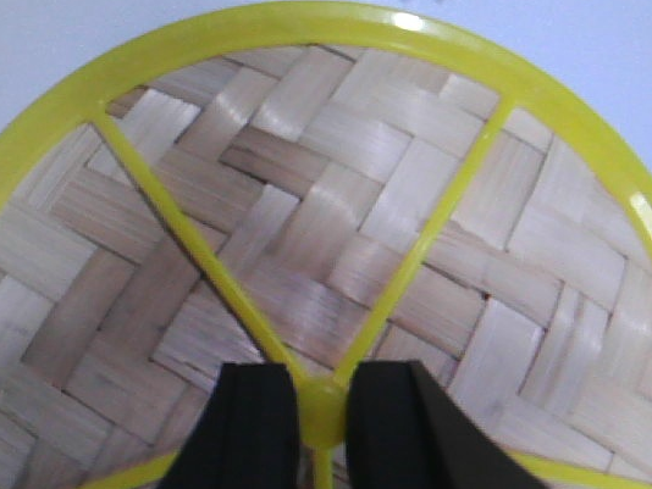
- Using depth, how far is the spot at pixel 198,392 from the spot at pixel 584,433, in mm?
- Approx. 92 millimetres
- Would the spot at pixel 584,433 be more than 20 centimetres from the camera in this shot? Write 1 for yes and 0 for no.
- 0
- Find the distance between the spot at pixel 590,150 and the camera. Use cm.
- Approx. 16.9 centimetres
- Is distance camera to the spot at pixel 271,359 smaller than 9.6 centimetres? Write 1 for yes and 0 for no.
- 0
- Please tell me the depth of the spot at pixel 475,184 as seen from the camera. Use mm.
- Approx. 158 millimetres
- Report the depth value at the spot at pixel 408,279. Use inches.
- Approx. 5.8 inches
